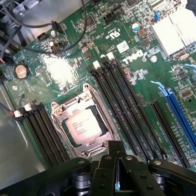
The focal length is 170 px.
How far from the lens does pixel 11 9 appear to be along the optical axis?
250 millimetres

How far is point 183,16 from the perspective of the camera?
0.601 feet

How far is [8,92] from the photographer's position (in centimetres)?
26.1

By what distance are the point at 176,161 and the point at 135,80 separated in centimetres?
11.3

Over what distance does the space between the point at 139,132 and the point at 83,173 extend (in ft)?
0.409

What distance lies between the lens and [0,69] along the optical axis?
26.1 centimetres

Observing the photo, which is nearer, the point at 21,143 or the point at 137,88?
the point at 137,88

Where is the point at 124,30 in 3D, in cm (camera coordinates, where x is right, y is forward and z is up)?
(3.3, 21.0, 8.5)

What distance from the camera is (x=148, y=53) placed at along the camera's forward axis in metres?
0.205

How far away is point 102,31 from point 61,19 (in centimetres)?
7.2

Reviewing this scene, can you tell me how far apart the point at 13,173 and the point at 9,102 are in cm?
10.6

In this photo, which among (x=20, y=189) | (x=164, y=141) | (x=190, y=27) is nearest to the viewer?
(x=20, y=189)

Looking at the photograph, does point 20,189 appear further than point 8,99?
No

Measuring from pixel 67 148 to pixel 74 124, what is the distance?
43 millimetres

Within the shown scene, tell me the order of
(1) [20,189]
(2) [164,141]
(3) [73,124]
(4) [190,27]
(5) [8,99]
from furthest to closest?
(5) [8,99] > (3) [73,124] > (2) [164,141] > (4) [190,27] > (1) [20,189]

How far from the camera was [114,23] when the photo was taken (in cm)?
21.2

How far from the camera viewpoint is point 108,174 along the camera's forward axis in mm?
86

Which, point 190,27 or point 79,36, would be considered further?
point 79,36

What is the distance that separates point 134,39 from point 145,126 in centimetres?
11.0

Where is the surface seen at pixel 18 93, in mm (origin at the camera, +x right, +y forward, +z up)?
(-122, 256, 7)

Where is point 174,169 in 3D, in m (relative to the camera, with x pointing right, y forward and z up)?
(0.044, 0.093, -0.041)

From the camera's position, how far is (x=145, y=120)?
0.206 metres

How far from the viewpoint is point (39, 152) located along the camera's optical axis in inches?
10.00
